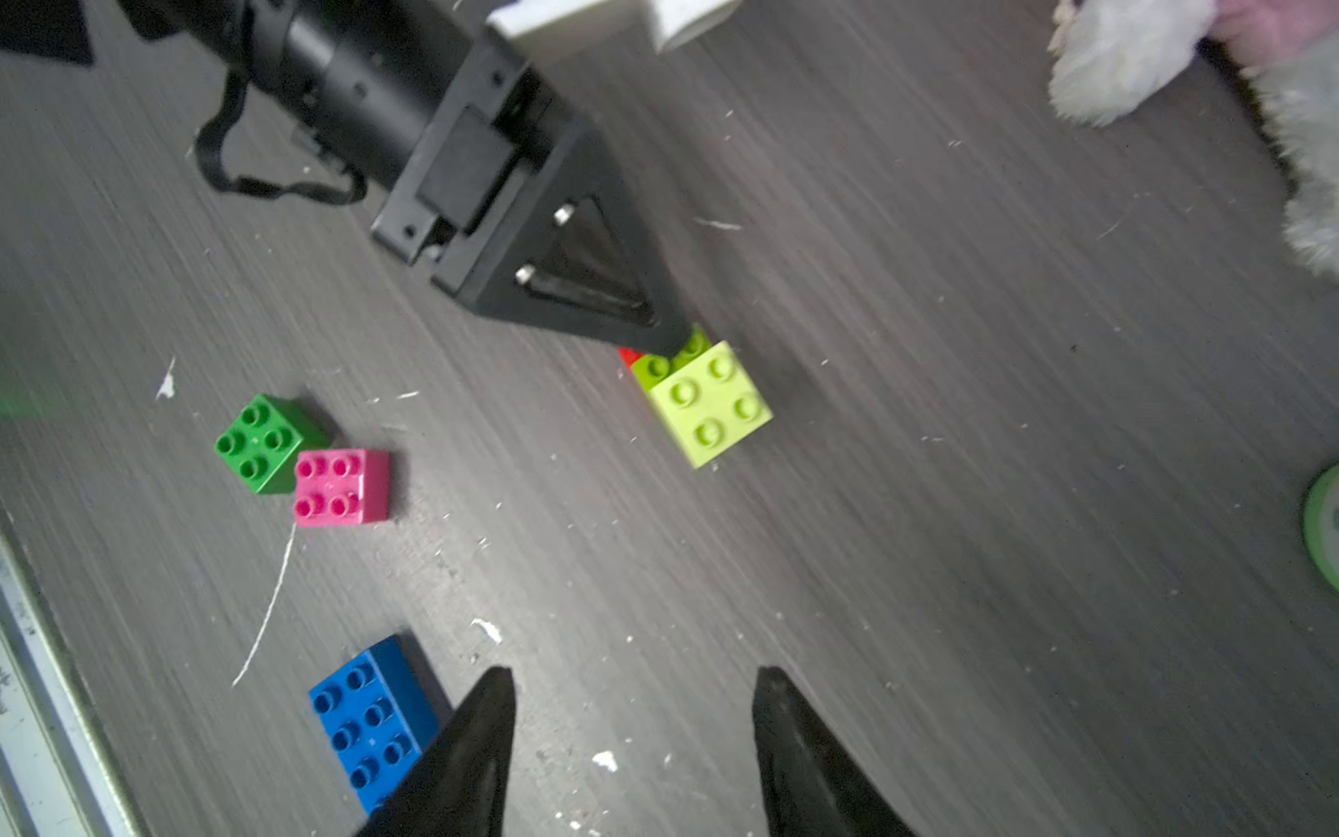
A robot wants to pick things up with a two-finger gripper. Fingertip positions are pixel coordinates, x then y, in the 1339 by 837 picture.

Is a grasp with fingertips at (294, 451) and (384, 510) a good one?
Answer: No

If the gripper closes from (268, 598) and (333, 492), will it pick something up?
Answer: No

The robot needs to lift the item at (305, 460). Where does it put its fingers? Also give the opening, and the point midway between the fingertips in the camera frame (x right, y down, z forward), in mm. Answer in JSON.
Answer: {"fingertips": [[274, 386], [353, 546]], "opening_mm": 86, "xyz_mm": [-163, 19, 226]}

